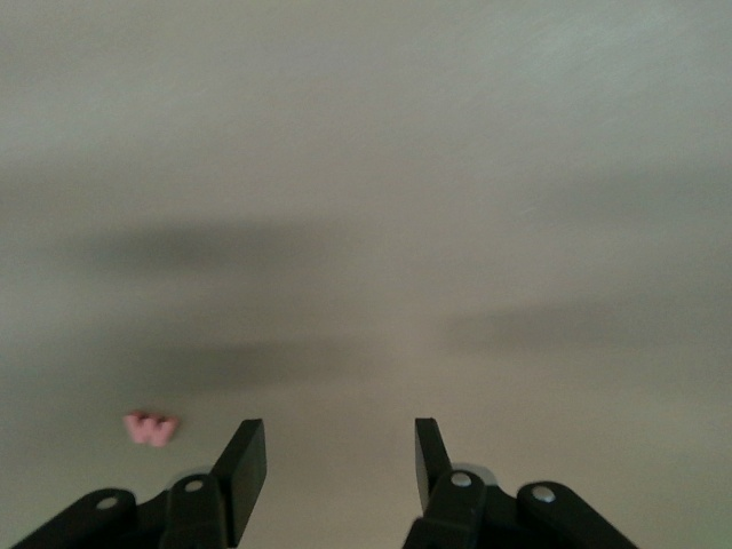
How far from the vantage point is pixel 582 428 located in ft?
1.079

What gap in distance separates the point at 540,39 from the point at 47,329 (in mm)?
391

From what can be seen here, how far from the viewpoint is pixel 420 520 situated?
0.301 feet

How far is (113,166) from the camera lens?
0.290 metres

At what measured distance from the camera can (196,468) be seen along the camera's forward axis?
0.356 meters

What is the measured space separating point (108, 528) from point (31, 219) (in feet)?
0.938

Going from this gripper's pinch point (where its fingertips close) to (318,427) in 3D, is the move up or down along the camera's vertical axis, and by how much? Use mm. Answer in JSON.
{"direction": "down", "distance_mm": 56}

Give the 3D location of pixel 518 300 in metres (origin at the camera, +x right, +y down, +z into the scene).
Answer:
(0.103, 0.016, 0.303)

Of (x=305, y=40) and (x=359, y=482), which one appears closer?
(x=305, y=40)

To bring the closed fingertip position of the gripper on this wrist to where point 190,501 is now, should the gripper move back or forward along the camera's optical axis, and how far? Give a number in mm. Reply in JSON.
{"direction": "back", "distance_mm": 58}

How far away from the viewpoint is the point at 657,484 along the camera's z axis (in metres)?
0.340

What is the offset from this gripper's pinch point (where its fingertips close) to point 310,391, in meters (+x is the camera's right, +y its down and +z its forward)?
(-0.033, 0.026, 0.167)

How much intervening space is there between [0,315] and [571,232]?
0.411m

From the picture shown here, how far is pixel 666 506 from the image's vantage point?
346 millimetres

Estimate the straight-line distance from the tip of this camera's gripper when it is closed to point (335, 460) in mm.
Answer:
203

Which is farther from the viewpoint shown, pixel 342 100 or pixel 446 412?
pixel 446 412

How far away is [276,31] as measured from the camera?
263 mm

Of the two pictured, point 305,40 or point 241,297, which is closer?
point 305,40

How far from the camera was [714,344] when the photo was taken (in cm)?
30.6

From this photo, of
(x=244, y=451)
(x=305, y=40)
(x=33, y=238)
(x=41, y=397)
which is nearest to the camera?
(x=244, y=451)

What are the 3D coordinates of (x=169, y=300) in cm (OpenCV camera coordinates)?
(-14.2, 1.7, 31.5)

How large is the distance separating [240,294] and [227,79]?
140 millimetres

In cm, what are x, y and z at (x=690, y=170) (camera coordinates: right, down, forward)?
(20.1, -6.6, 27.4)

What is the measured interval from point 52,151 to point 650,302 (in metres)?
0.413

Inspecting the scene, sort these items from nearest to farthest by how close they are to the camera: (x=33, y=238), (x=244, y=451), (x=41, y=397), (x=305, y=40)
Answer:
(x=244, y=451) < (x=305, y=40) < (x=33, y=238) < (x=41, y=397)

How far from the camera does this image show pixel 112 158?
0.945 feet

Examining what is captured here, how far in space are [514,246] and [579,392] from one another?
123mm
